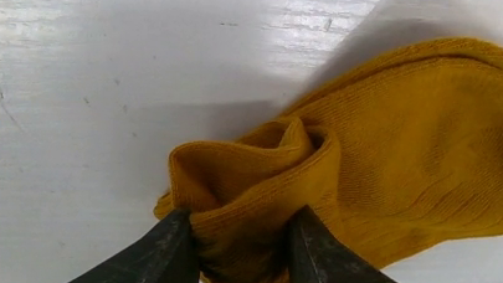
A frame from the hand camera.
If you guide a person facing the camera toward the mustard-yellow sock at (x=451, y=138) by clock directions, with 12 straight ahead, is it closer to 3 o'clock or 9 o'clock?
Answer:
9 o'clock
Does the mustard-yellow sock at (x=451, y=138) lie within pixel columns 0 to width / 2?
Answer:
no
